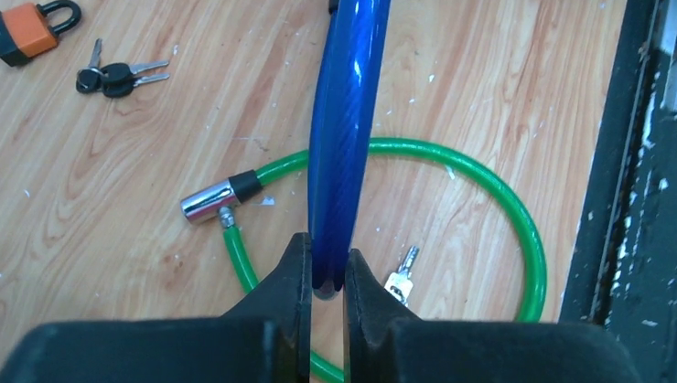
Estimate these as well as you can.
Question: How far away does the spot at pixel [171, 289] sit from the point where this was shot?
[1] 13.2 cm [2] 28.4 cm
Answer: [2] 28.4 cm

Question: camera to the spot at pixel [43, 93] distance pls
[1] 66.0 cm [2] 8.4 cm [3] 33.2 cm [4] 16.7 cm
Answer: [3] 33.2 cm

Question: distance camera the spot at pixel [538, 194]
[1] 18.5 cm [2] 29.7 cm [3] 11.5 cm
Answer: [2] 29.7 cm

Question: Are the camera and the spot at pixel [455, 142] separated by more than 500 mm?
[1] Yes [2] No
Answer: [2] No

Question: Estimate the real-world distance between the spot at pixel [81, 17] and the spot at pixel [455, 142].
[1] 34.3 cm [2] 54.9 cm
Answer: [1] 34.3 cm

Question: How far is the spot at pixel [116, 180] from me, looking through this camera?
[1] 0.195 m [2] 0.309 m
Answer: [2] 0.309 m

